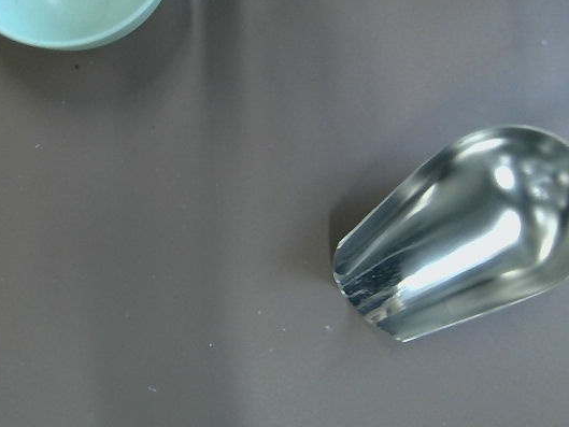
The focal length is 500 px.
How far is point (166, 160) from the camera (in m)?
0.325
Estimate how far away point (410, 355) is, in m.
0.312
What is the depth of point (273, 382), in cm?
31.6
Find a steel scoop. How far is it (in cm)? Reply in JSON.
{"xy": [465, 241], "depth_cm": 28.9}
